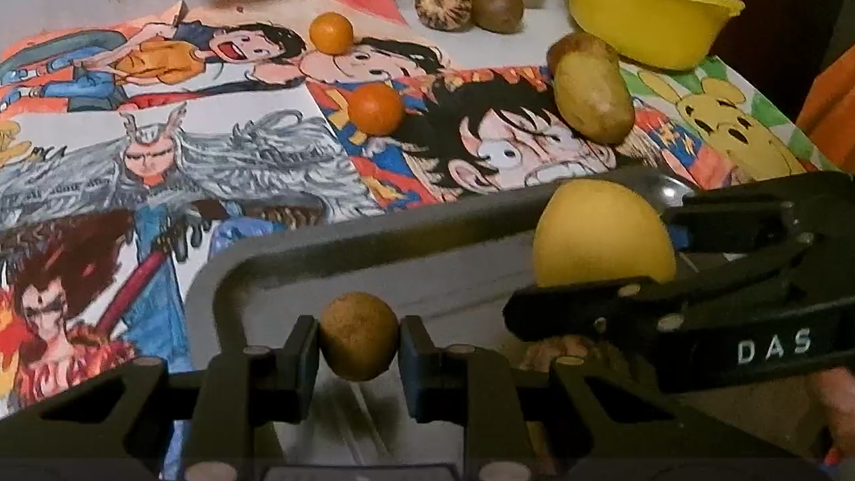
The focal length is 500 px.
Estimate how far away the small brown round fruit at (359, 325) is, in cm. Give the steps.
True size: about 2.7 cm
Edge pixels: (359, 292), (359, 382)
Apparent size = 382 - 292 = 90 px
Depth = focal length * true size / apparent size = 500 * 2.7 / 90 = 15.0 cm
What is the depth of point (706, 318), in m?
0.096
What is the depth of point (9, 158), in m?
0.233
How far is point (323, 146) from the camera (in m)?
0.287
